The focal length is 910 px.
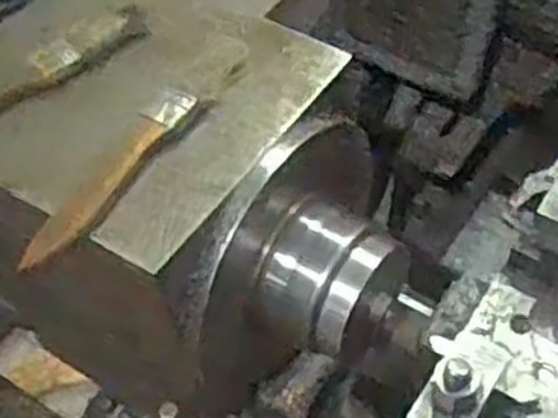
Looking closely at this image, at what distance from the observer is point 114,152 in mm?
423

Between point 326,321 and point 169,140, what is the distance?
114 mm

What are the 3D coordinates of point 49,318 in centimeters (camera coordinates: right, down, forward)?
(-15.1, 7.2, 60.8)

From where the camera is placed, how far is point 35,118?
1.462 ft

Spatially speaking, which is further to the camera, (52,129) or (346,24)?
(346,24)

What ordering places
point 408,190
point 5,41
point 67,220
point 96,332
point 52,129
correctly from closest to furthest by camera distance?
point 67,220 < point 52,129 < point 5,41 < point 96,332 < point 408,190

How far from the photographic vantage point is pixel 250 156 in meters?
0.425

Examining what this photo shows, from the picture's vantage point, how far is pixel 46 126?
0.440m

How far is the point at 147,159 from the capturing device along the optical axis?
0.422 metres

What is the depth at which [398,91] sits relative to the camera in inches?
28.54

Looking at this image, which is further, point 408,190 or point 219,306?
point 408,190

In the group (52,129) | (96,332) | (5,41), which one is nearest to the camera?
(52,129)

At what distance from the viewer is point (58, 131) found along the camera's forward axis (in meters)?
0.438

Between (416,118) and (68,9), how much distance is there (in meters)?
0.305

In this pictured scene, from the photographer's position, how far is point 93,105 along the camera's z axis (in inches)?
17.50

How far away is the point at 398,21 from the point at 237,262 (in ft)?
0.940

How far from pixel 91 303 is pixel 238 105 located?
23.7cm

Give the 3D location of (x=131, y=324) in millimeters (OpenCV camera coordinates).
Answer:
(-102, 80, 634)

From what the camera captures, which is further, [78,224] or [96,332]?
[96,332]

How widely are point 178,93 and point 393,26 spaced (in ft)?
0.835

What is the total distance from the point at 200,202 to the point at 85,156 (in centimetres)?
5.9

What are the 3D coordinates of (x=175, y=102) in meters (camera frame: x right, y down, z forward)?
(-0.049, -0.051, 0.439)

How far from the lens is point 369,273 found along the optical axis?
1.426 ft
